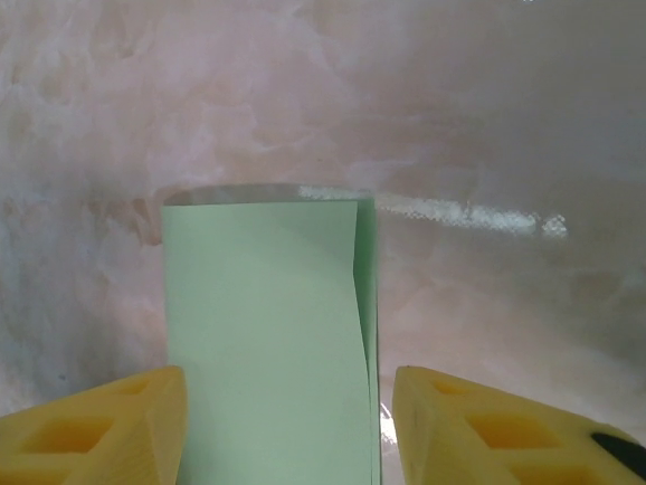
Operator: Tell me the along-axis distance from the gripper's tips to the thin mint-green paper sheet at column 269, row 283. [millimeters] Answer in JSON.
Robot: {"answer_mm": 64}
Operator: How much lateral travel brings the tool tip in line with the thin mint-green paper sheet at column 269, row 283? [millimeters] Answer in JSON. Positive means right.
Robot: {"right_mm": -7}
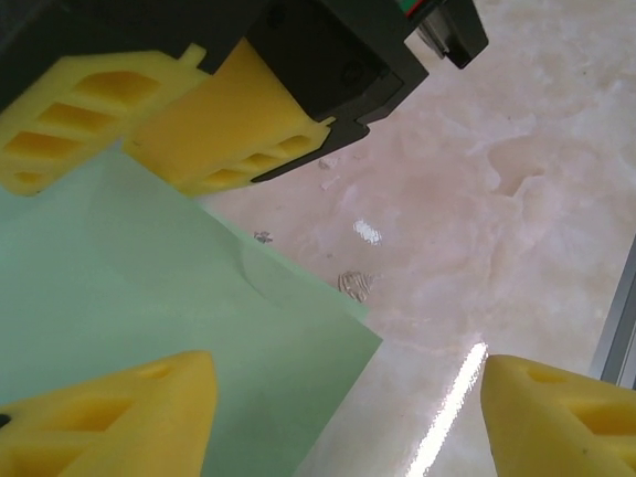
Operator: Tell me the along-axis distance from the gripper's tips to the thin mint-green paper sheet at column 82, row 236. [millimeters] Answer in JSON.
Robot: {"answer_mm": 42}
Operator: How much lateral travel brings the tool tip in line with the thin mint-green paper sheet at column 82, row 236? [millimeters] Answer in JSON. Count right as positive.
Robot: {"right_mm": -79}
